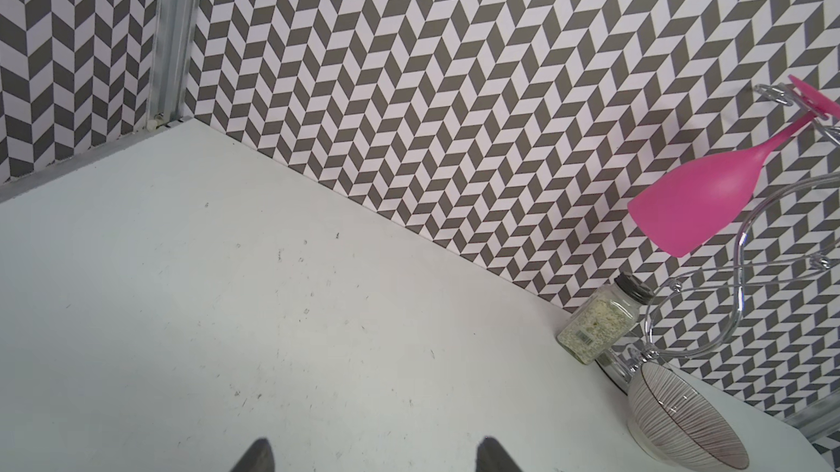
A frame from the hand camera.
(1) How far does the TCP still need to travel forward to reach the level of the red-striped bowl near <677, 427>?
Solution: 0.181 m forward.
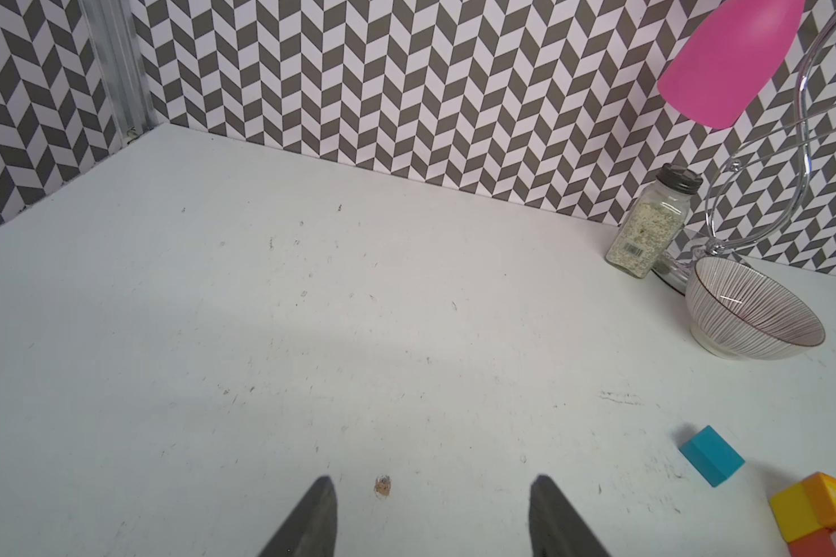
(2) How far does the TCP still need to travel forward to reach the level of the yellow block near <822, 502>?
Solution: 0.091 m forward.
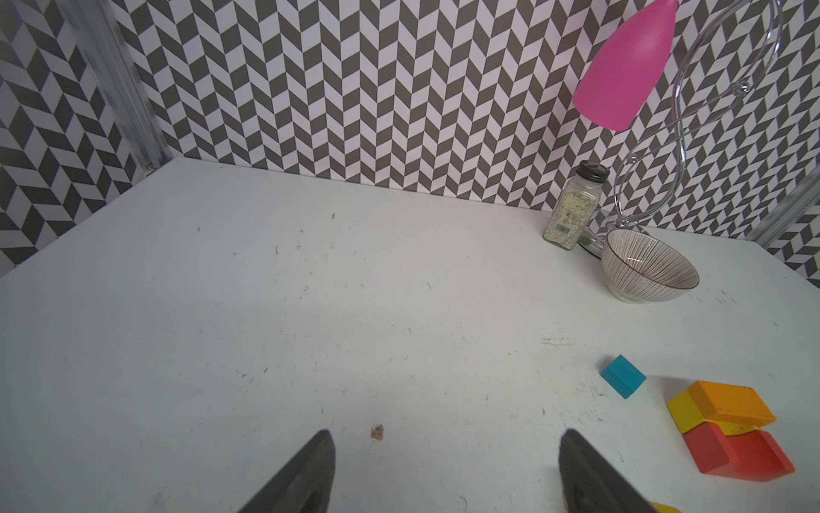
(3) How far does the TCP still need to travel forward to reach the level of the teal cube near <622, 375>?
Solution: 0.153 m forward.
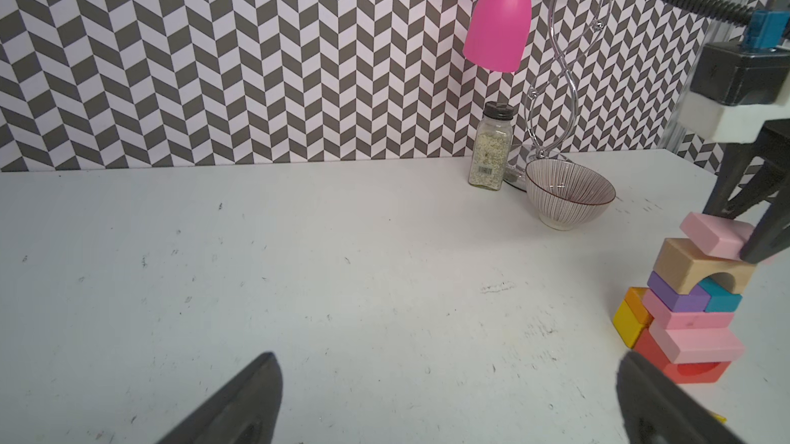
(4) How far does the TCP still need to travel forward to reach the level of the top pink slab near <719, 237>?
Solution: 0.136 m forward.
